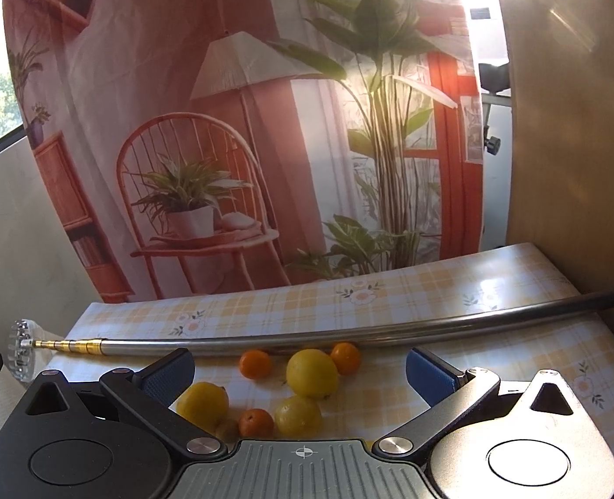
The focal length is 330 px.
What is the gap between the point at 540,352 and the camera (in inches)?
11.90

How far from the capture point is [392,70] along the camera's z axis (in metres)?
0.558

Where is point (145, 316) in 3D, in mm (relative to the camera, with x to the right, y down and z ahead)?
(-298, 120, 541)

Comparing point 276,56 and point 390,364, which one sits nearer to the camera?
point 390,364

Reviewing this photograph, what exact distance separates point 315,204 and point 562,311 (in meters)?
0.561

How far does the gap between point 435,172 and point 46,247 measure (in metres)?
1.367

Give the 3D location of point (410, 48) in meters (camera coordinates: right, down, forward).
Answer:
(0.201, -0.396, 0.529)

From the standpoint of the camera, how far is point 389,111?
60.5 cm

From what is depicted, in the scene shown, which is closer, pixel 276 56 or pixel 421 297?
pixel 421 297

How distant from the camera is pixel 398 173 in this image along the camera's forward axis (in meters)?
0.672

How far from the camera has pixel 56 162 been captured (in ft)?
2.426

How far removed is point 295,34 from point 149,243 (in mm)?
675

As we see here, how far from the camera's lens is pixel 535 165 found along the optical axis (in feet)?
1.438

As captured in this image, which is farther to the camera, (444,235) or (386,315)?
(444,235)

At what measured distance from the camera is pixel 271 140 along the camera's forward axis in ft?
2.223

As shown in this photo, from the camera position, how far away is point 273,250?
830 millimetres

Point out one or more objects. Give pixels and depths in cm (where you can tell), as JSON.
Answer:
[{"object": "orange", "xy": [256, 422], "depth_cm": 29.3}, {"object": "large lemon", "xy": [312, 373], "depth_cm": 31.3}, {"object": "long telescopic metal pole", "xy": [359, 332], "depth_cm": 37.4}, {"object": "yellow plaid tablecloth", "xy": [447, 287], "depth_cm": 45.0}, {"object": "wooden panel", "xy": [586, 120]}]

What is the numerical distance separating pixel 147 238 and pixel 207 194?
0.254 m
